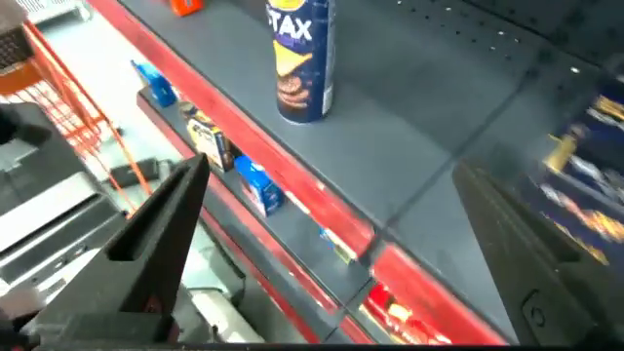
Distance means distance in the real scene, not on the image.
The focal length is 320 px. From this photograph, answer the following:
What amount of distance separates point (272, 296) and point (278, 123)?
2.764 ft

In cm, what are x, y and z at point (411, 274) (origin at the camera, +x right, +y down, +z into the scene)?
(9.2, 9.0, 29.3)

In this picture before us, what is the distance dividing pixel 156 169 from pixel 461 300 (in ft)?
4.57

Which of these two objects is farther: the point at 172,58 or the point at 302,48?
the point at 172,58

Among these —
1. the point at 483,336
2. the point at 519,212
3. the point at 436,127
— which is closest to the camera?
the point at 519,212

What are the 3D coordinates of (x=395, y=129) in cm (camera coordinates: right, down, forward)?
(9.6, -5.5, 36.9)

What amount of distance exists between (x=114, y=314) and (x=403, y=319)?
1.858 feet

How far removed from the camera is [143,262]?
74 millimetres

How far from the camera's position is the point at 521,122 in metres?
0.38

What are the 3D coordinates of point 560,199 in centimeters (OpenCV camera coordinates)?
(18.0, 1.6, 23.0)

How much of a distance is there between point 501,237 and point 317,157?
264 mm

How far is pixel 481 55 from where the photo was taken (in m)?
0.43

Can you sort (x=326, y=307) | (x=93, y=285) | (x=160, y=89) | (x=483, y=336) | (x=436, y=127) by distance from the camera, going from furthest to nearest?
(x=160, y=89)
(x=326, y=307)
(x=436, y=127)
(x=483, y=336)
(x=93, y=285)

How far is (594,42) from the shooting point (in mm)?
346

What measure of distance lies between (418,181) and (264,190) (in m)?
0.40

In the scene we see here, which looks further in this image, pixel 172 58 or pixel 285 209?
pixel 285 209

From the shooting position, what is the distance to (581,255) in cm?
7.7

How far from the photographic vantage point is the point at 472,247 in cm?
29.6

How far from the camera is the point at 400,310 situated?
551 millimetres

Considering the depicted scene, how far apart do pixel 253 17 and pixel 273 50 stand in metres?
0.09

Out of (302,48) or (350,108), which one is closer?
(302,48)

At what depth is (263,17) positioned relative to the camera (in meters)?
0.49

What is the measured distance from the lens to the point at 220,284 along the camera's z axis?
3.888 ft
